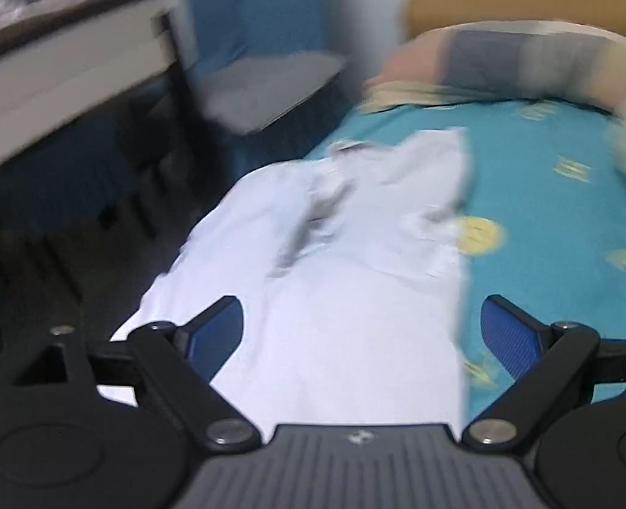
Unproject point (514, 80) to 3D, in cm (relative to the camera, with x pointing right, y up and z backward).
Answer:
(34.9, 30.0, -68.2)

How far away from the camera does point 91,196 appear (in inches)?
45.58

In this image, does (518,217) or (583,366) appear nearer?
(583,366)

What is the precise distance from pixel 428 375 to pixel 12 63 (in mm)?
751

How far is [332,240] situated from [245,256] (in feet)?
0.363

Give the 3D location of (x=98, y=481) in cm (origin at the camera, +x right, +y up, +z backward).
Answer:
(-2.9, -3.1, -4.9)

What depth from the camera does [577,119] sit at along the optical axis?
609mm

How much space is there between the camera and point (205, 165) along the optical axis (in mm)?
1024

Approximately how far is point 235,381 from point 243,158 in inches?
29.66

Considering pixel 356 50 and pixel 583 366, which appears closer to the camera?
pixel 583 366

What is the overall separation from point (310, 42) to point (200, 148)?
44.7cm

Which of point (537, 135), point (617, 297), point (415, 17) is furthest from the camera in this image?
point (415, 17)

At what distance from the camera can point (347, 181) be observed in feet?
1.846

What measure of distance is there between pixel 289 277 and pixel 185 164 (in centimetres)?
92.8

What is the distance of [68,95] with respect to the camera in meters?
0.684

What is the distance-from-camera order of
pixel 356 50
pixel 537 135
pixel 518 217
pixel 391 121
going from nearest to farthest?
pixel 518 217 < pixel 537 135 < pixel 391 121 < pixel 356 50

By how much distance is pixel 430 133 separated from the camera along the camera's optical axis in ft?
1.875

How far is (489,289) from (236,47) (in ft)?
4.191

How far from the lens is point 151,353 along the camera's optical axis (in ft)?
0.273

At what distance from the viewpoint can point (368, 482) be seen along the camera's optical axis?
0.166 feet

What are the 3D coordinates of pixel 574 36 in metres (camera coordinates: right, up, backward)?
(0.458, 0.377, -0.623)

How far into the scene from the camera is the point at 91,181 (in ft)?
3.764

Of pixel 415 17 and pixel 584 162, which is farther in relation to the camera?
pixel 415 17
